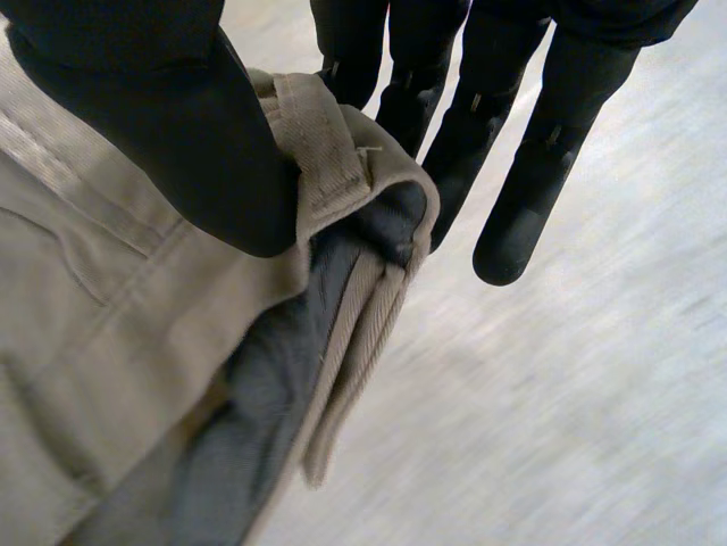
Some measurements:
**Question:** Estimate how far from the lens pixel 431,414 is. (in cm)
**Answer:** I'd say 47.4 cm.

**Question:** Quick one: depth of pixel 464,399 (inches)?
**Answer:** The depth is 18.7 in.

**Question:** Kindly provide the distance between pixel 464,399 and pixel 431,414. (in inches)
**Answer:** Approximately 1.5 in.

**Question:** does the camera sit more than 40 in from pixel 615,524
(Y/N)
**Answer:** N

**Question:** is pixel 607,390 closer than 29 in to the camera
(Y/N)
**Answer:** Y

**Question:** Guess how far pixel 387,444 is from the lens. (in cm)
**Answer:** The camera is 47.5 cm from pixel 387,444.

